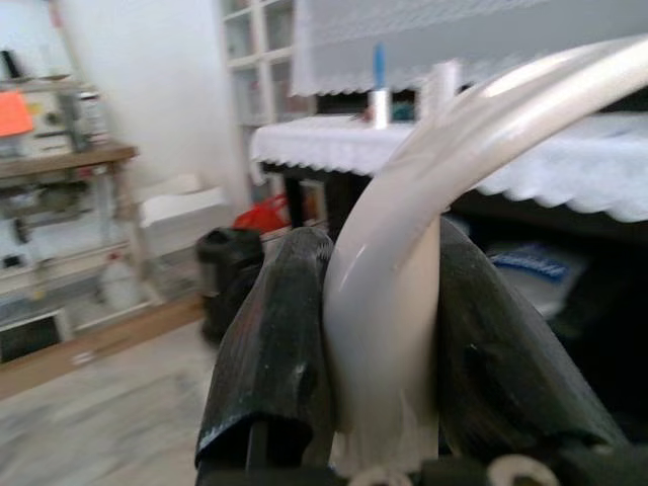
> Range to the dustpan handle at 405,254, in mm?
59
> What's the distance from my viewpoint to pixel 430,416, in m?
0.068
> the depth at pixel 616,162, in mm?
673
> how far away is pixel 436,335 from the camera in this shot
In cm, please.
6.6
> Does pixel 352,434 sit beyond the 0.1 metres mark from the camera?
No.
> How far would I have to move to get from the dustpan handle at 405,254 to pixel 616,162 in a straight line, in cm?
78.2
